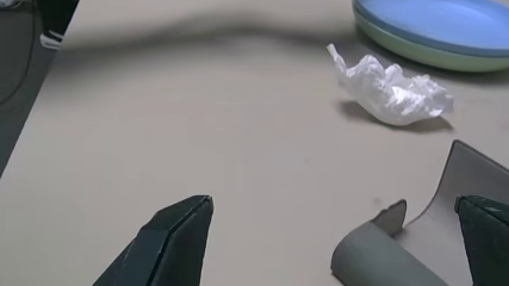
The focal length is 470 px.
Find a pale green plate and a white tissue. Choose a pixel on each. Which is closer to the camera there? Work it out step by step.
Pale green plate: pixel (417, 53), depth ~ 42.7 cm
White tissue: pixel (399, 100), depth ~ 34.1 cm
Depths: 34.1 < 42.7
Closer: white tissue
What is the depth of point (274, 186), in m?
0.278
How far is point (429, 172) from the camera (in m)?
0.314
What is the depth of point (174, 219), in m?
0.105
